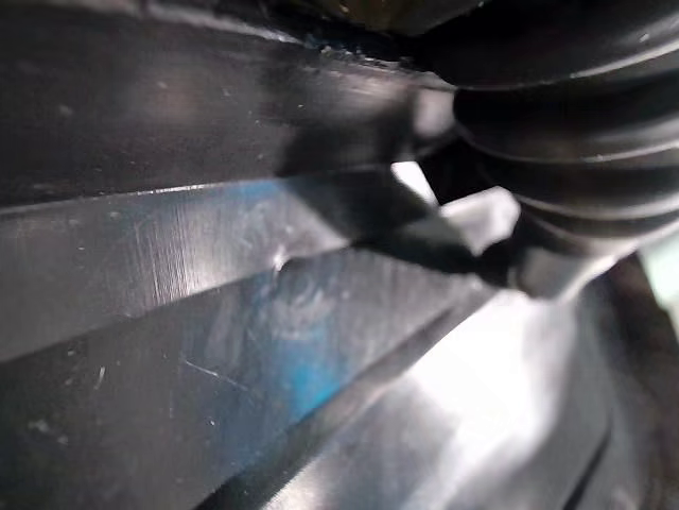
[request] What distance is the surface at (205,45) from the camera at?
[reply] approx. 6.0 cm
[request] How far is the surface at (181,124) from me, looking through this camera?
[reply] approx. 8.1 cm
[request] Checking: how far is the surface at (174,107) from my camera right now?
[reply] approx. 7.4 cm
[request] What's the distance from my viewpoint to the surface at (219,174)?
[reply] approx. 10.8 cm
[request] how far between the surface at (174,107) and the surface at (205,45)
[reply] approx. 2.0 cm
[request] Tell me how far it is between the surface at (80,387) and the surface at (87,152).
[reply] approx. 6.4 cm
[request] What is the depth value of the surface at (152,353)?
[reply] approx. 10.0 cm
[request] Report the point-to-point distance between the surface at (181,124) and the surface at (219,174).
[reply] approx. 2.8 cm
